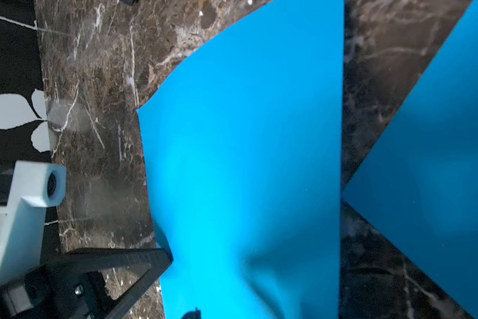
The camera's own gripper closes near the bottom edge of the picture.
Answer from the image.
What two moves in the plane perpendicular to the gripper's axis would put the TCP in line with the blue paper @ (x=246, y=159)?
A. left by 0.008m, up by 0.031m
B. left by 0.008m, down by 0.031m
A

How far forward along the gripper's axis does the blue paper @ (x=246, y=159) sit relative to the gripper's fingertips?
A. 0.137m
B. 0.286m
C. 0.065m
C

